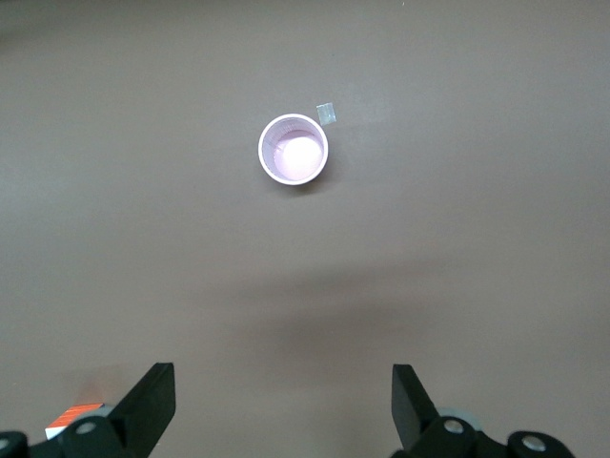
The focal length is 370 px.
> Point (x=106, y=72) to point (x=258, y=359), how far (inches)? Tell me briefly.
The segment joining point (x=106, y=72) and point (x=258, y=359) has a length of 20 in.
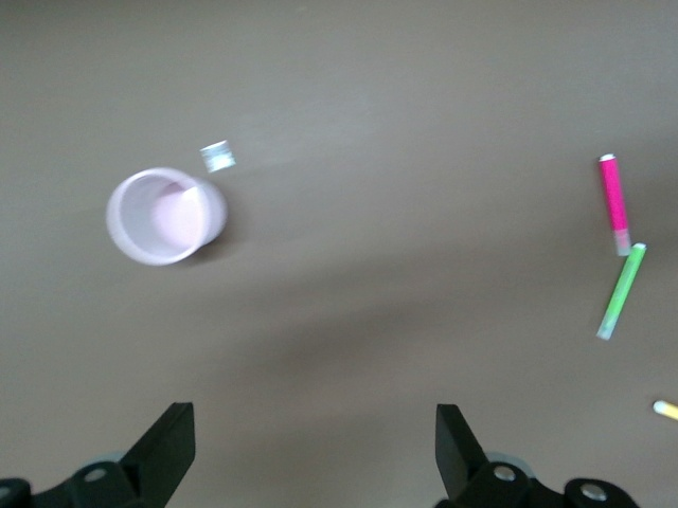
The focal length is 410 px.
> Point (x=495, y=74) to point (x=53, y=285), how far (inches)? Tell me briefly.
The segment joining point (x=495, y=74) and point (x=53, y=285) has a length of 22 in.
